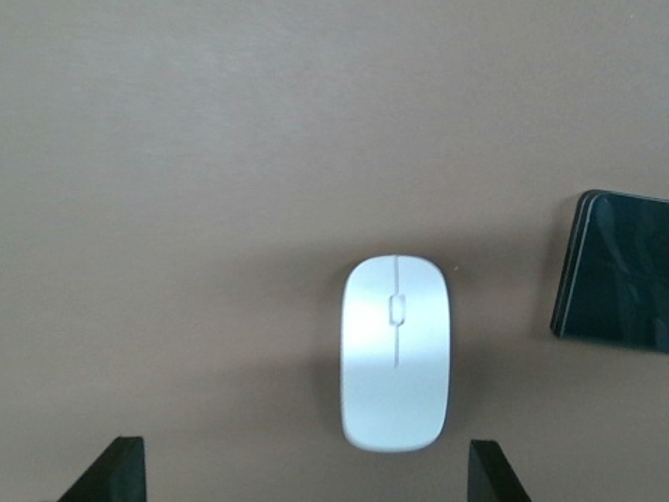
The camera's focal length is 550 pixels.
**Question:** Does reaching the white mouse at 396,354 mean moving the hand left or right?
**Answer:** Right, as far as I can tell.

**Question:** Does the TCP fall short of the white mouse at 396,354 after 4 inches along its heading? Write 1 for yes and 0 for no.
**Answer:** 1

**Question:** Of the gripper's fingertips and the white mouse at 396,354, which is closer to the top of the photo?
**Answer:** The white mouse at 396,354 is nearer the top of the photo than the gripper's fingertips.

